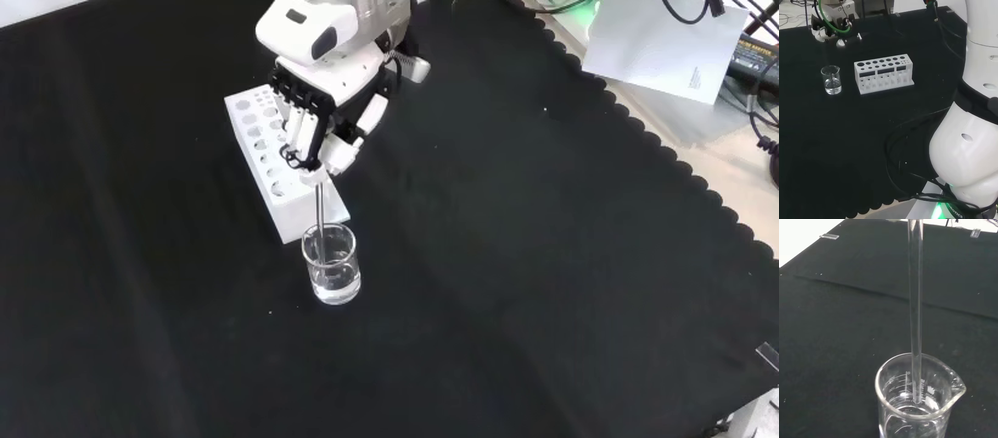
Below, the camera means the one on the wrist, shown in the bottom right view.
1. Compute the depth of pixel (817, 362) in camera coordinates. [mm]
379 millimeters
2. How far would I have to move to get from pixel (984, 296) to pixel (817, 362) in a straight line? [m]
0.304 meters
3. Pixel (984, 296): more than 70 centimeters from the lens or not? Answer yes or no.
no
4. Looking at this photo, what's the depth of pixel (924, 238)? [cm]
66.6 centimeters
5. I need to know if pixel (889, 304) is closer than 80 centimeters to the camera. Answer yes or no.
yes
